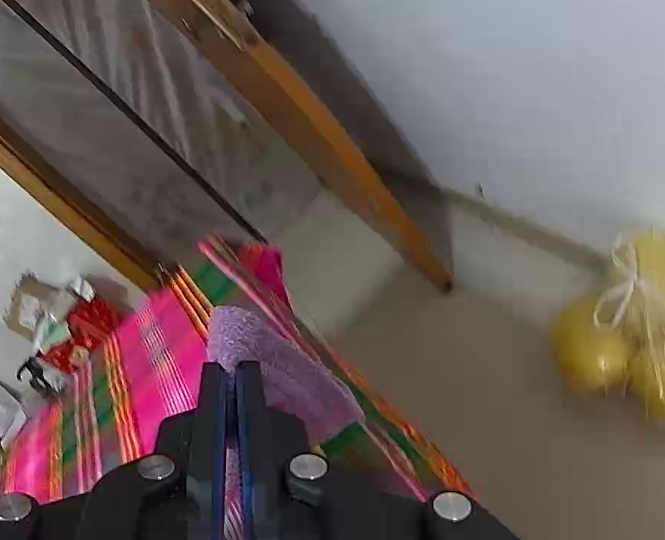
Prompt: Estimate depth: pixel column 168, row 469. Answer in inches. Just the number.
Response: 3

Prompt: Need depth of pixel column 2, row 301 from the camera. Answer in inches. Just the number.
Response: 59

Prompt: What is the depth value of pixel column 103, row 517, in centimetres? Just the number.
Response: 6

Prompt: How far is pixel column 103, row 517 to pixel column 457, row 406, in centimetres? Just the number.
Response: 105

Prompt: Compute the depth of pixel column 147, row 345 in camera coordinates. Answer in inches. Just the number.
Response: 22

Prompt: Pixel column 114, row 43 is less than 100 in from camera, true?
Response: Yep

